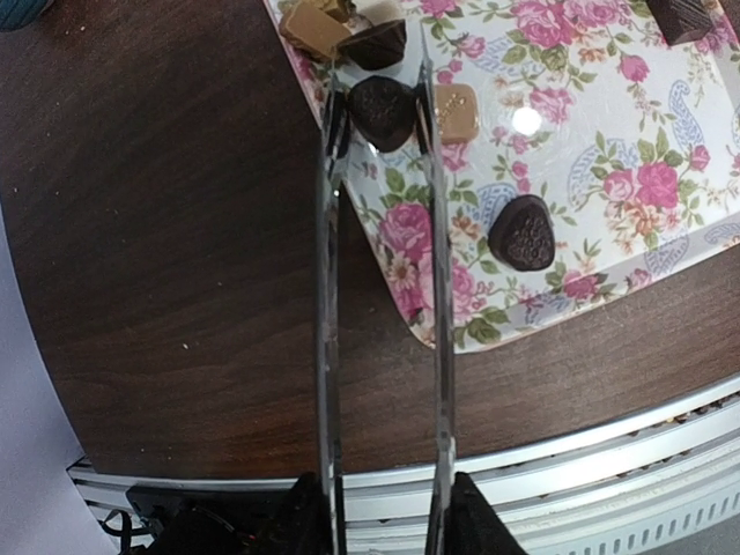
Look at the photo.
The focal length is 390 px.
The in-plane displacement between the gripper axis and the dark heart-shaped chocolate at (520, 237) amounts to 56 millimetres right and 43 millimetres up.
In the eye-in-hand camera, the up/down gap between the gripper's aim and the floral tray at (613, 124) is 95 millimetres up.
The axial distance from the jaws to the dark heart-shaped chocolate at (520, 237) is 84 millimetres.
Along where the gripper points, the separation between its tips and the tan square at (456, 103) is 107 millimetres.
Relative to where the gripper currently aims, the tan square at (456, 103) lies 30 millimetres right and 96 millimetres up.
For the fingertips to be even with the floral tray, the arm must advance 102 millimetres.
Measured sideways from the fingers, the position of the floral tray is 105 millimetres right.
